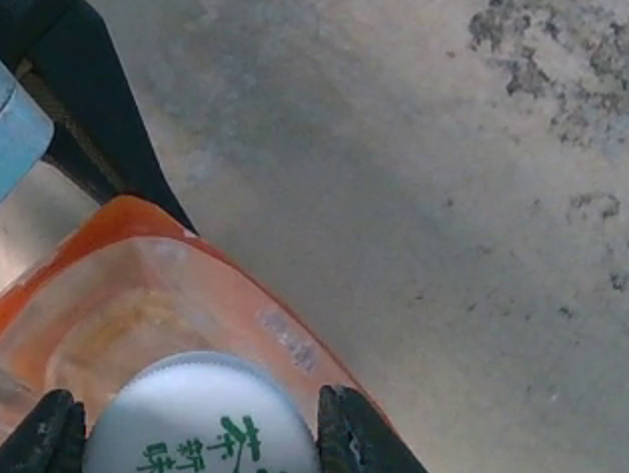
**Question:** Who's farther from the camera here, the spot at pixel (432, 456) or the spot at pixel (4, 314)? Answer in a sentence.
**Answer:** I'd go with the spot at pixel (432, 456).

**Question:** If I'm looking through this camera, how far away is the spot at pixel (316, 100)? Tell me briefly.
**Answer:** 325 mm from the camera.

**Question:** Camera-to-spot at pixel (352, 18) range? Answer in a sentence.
**Answer:** It's 335 mm away.

**Question:** In terms of distance from the camera, by what margin does the spot at pixel (470, 78) exceed the spot at pixel (42, 286)? Tell me briefly.
**Answer:** by 185 mm

**Question:** Find the distance between the spot at pixel (382, 432) and the spot at pixel (432, 456). Tell me briefly.
**Answer:** Straight line: 239 mm.

**Question:** depth of the spot at pixel (382, 432)
Tell me briefly.
**Answer:** Looks like 83 mm.

